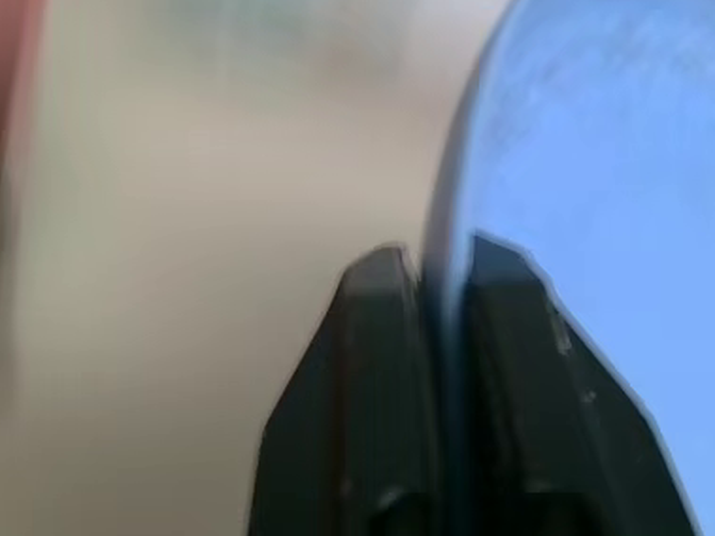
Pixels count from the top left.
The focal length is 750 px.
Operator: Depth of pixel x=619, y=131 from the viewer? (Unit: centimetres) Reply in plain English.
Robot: It's roughly 15.0 cm from the lens.
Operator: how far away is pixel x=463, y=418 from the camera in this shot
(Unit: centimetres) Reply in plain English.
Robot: Pixel x=463, y=418 sits about 7.4 cm away.
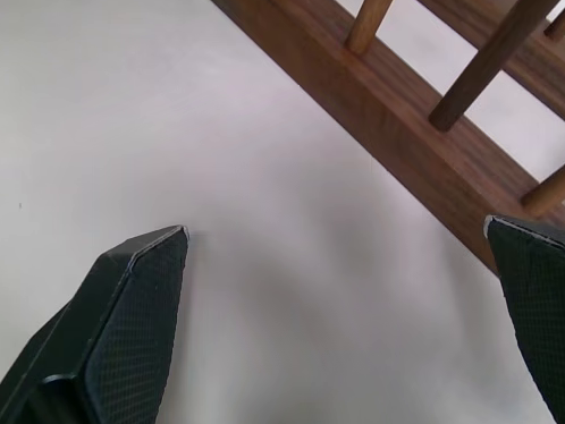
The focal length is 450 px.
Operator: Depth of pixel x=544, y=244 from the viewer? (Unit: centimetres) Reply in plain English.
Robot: It's roughly 7.8 cm from the lens.
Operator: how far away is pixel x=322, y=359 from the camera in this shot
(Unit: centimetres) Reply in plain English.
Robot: Pixel x=322, y=359 sits about 10.6 cm away.
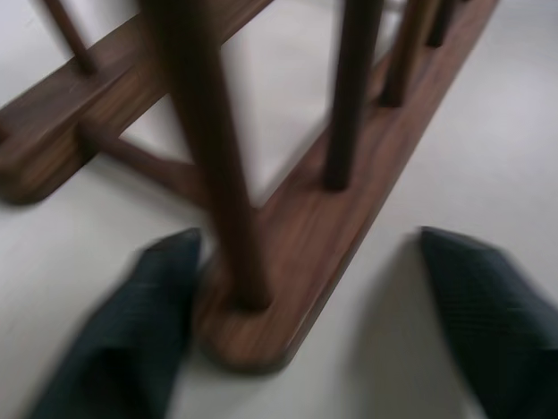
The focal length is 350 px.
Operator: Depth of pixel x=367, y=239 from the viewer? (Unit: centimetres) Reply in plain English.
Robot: It's roughly 10.5 cm from the lens.
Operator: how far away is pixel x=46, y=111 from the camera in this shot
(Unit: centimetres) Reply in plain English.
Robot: Pixel x=46, y=111 sits about 12.2 cm away.
